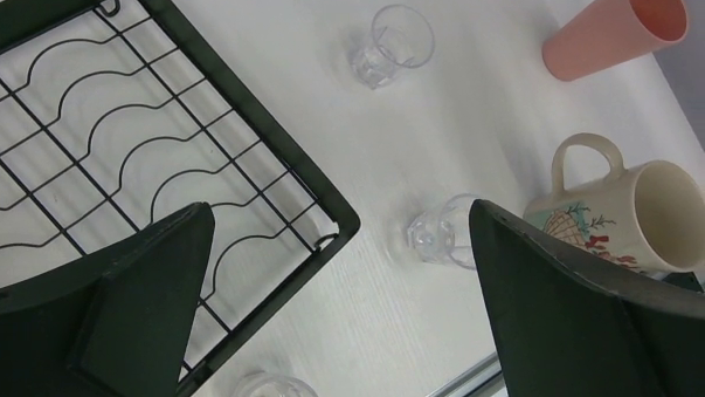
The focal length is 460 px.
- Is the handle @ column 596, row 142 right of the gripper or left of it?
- Right.
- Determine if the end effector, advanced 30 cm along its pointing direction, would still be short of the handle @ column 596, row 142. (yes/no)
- No.
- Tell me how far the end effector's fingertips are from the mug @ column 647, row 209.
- 39.3 cm.
